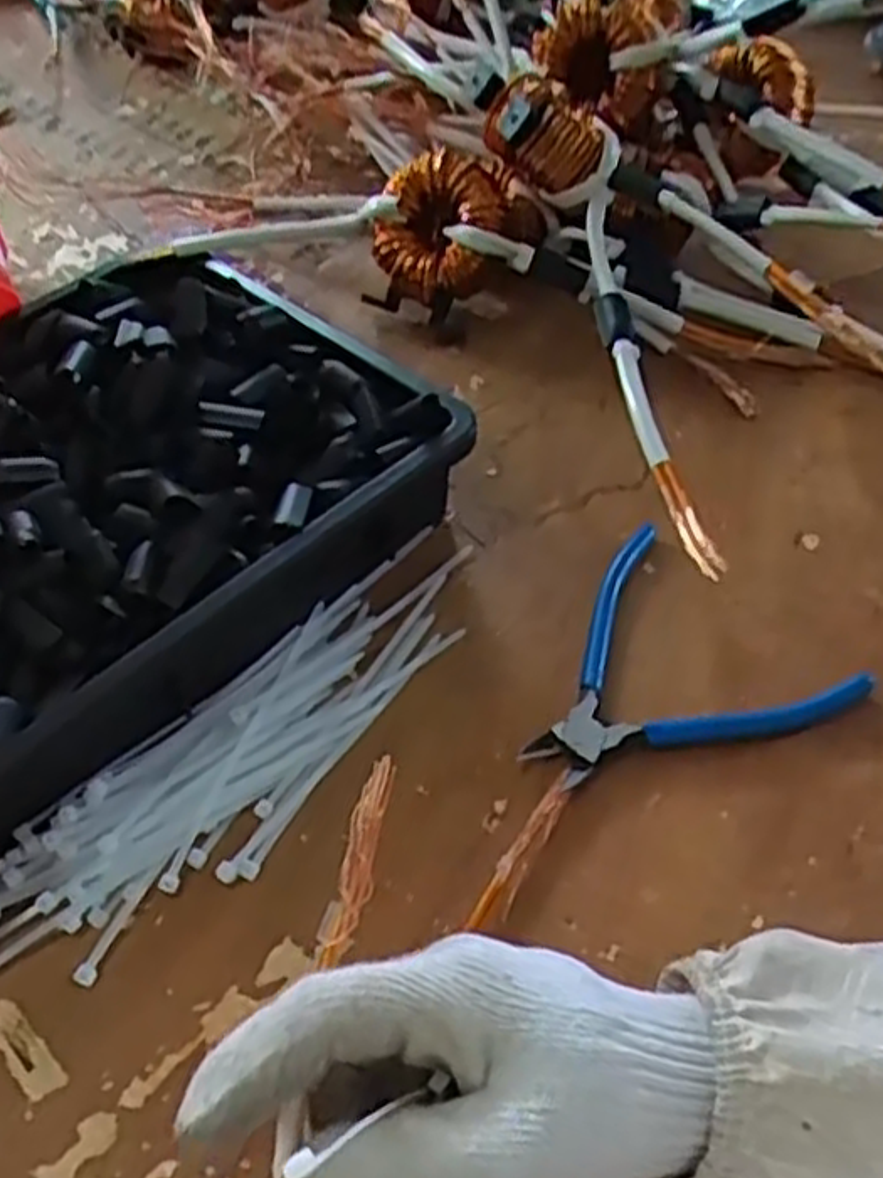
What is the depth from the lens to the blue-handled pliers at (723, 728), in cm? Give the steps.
Edge pixels: (622, 544), (860, 706)
True size across the line of sight ≈ 12.3 cm
Size in pixels = √((860 - 622)² + (706 - 544)²) = 288 px
Focal length ≈ 1090 px
Depth = focal length × true size / size in pixels = 1090 × 12.3 / 288 = 46.6 cm
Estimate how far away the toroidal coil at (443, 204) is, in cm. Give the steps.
Edge pixels: (431, 149), (430, 304)
True size across the line of sight ≈ 8.8 cm
Size in pixels = √((431 - 430)² + (304 - 149)²) = 155 px
Depth = focal length × true size / size in pixels = 1090 × 8.8 / 155 = 61.9 cm
